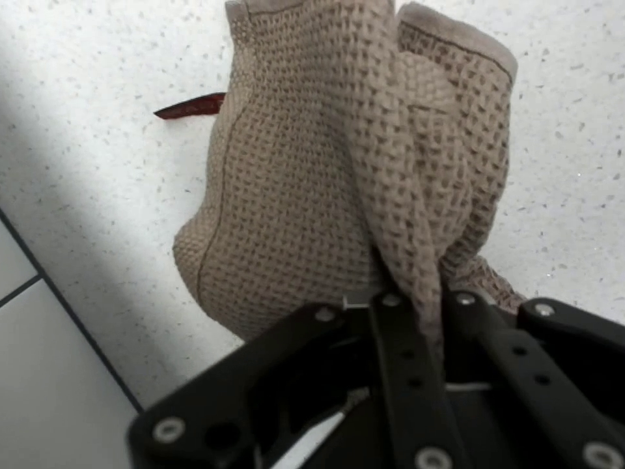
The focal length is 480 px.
> Tell which is farther away: the point at 467,146 or the point at 520,238.
The point at 520,238.
> I'm trying to figure out if the point at 608,217 or the point at 58,402 is closer to the camera. Which?
The point at 608,217.
> How much farther than the point at 451,220 is the point at 608,113 from the camera?
6.5 cm.
> What's the depth to the point at 402,285?
12.8 cm.
> In three-dimensional space, how far apart are the point at 402,285 and the point at 58,402?
26.8 cm.
> Length of the straight line joining the point at 451,220 and the point at 467,146?
2.3 cm.
